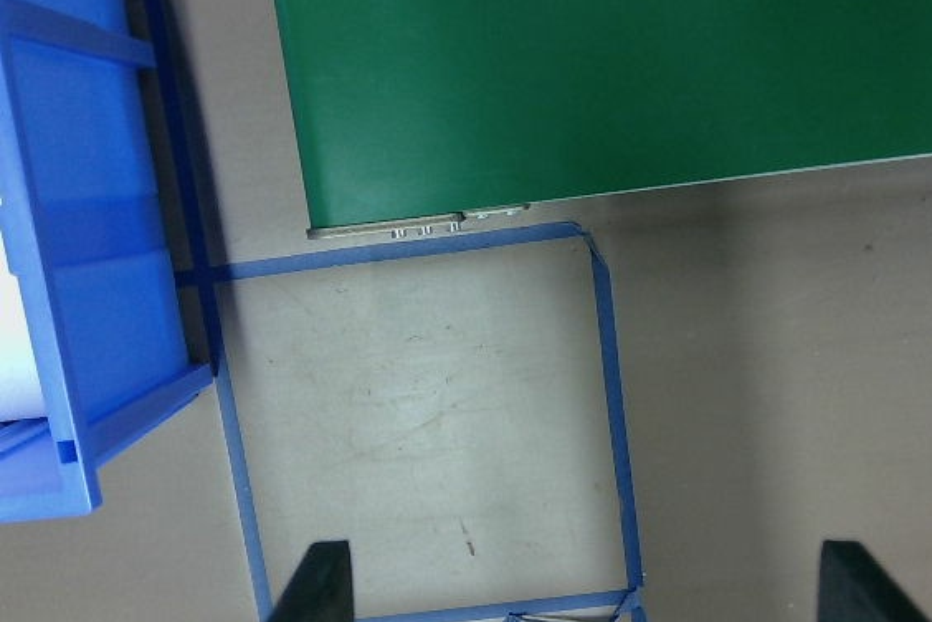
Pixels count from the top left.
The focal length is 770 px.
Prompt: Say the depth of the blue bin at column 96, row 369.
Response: 37 centimetres

